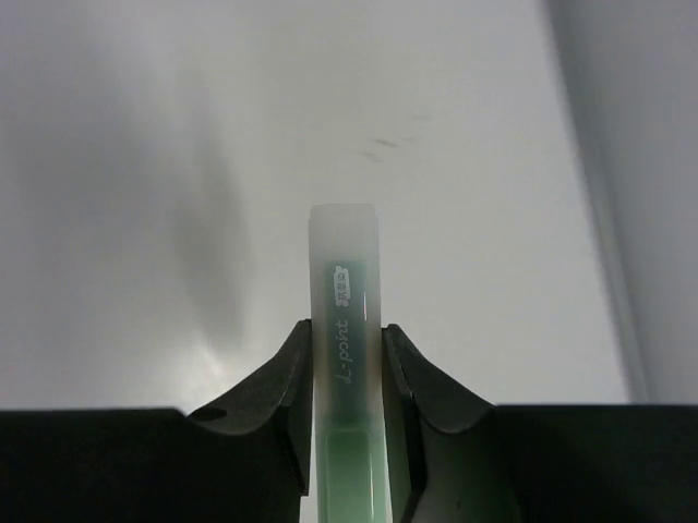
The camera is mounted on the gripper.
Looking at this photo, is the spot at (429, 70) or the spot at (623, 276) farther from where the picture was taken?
spot at (623, 276)

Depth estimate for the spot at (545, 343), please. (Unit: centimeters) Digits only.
40.9

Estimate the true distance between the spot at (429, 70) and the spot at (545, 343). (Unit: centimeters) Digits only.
27.0

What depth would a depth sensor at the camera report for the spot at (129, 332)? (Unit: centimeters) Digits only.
25.7

